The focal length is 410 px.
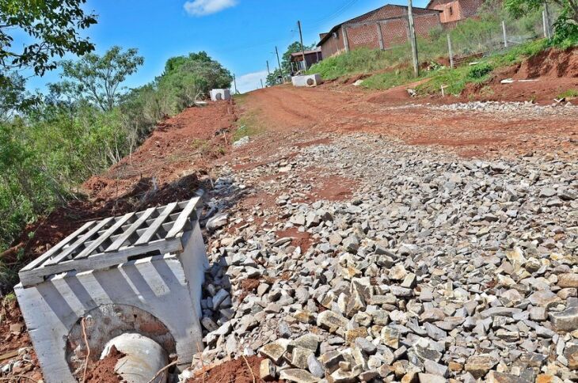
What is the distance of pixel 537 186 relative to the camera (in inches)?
185

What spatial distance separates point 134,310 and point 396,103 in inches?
504

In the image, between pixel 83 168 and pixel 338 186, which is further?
pixel 83 168

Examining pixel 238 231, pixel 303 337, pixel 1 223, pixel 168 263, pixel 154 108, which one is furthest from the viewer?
pixel 154 108

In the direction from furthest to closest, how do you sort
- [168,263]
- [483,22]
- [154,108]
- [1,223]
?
[483,22], [154,108], [1,223], [168,263]

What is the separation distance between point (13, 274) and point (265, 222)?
11.8 feet

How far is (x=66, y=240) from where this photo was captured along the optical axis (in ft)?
14.8

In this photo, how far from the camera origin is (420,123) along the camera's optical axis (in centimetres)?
1003

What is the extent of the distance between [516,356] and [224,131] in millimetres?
13082

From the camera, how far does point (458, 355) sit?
269cm

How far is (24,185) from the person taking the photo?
24.2ft

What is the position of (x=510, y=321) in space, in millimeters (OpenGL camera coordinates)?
(1531, -901, -2824)

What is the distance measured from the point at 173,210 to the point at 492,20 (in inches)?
1213

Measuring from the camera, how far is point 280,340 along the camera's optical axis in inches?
124

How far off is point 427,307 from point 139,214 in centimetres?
352

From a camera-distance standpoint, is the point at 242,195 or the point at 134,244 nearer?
the point at 134,244

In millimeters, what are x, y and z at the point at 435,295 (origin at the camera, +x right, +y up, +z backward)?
(1198, -854, -3346)

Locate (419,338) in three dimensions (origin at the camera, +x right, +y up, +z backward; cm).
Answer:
(91, -102, -285)

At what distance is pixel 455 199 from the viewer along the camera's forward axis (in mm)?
4910

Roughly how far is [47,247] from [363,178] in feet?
16.3

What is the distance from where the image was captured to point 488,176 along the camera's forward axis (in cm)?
533

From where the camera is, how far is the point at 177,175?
890 centimetres

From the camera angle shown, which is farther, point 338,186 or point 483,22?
point 483,22
